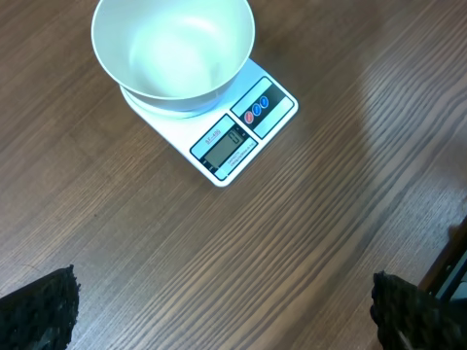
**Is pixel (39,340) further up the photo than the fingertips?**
No.

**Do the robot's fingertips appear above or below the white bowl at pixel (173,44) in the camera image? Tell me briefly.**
The robot's fingertips appear below the white bowl at pixel (173,44) in the camera image.

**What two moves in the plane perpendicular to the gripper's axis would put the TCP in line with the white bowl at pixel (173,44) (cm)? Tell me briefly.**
Move the gripper 7.1 cm left and 4.7 cm up.

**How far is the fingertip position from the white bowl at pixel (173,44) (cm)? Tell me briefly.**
35.9 cm from the fingertips.

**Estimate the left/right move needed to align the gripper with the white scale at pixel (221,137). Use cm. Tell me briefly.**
Maybe 1.2 cm left.

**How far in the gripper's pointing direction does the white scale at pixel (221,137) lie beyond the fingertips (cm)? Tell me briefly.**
29.3 cm along the approach axis.

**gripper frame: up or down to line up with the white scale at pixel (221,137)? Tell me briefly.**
You'd move down.

